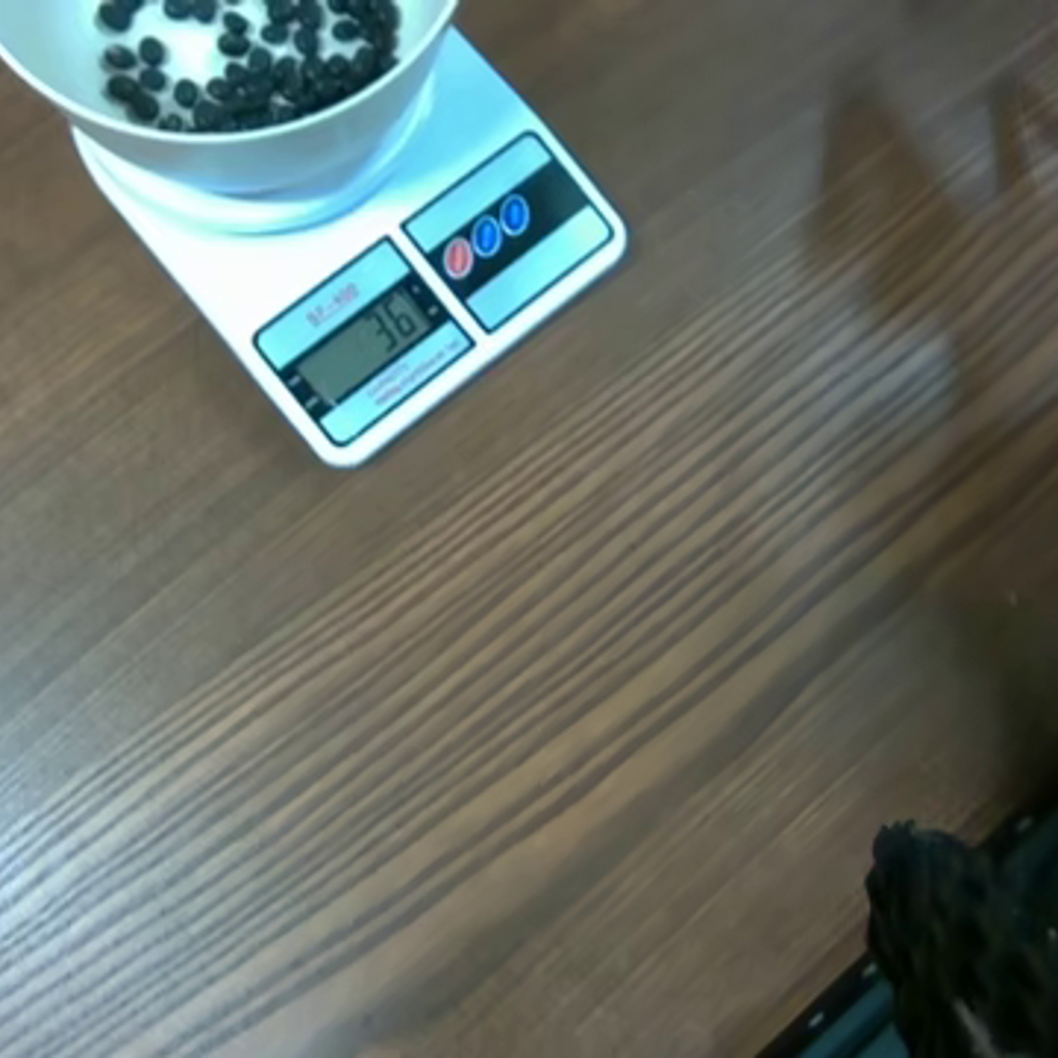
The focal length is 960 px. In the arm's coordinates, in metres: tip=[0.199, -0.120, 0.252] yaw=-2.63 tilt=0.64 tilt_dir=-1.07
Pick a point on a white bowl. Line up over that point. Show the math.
White bowl: at (301, 133)
Going straight down, the gripper lands at: (442, 752)
Error right in the picture ≈ -0.045 m
Error up in the picture ≈ 0.187 m
Picture right, in the arm's axes = (cos(yaw), sin(yaw)) = (cos(-2.63), sin(-2.63)) = (-0.872, -0.490)
Picture up, in the arm's axes = (-sin(yaw), cos(yaw)) = (0.490, -0.872)
Move = error right · picture right + error up · picture up = -0.045 · (-0.872, -0.490) + 0.187 · (0.490, -0.872) = (0.131, -0.141) m
Target = tip + move = (0.199, -0.120) + (0.131, -0.141) = (0.330, -0.261) m
Distance to move = √(0.131² + (-0.141)²) = 0.192 m
Lined up already (within 0.02 m)? 0.192 ≥ 0.02, so no
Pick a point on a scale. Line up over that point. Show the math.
Scale: at (386, 310)
Going straight down, the gripper lands at: (442, 752)
Error right in the picture ≈ -0.023 m
Error up in the picture ≈ 0.165 m
Picture right, in the arm's axes = (cos(yaw), sin(yaw)) = (cos(-2.63), sin(-2.63)) = (-0.872, -0.490)
Picture up, in the arm's axes = (-sin(yaw), cos(yaw)) = (0.490, -0.872)
Move = error right · picture right + error up · picture up = -0.023 · (-0.872, -0.490) + 0.165 · (0.490, -0.872) = (0.101, -0.133) m
Target = tip + move = (0.199, -0.120) + (0.101, -0.133) = (0.300, -0.253) m
Distance to move = √(0.101² + (-0.133)²) = 0.167 m
Lined up already (within 0.02 m)? 0.167 ≥ 0.02, so no
